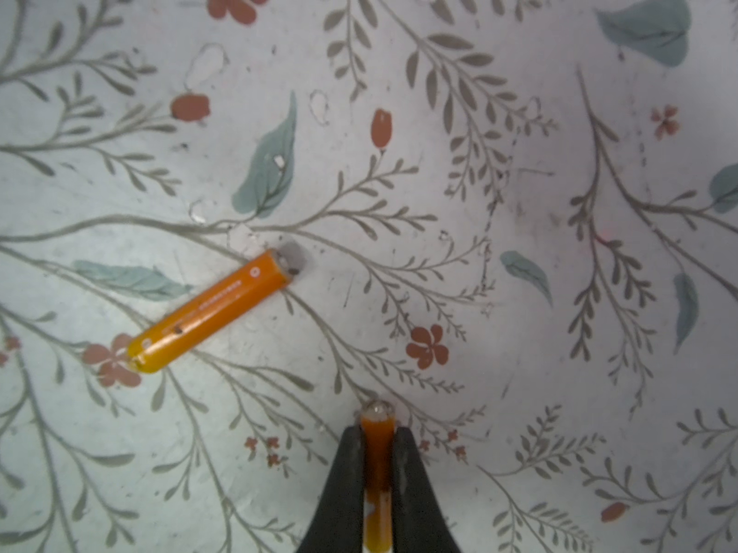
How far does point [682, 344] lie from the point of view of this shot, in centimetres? 11.1 centimetres
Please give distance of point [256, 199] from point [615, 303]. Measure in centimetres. 12.1 centimetres
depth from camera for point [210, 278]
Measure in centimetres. 8.7 centimetres
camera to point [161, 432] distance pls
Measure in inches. 3.6 inches
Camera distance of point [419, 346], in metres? 0.098 metres
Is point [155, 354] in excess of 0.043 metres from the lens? Yes
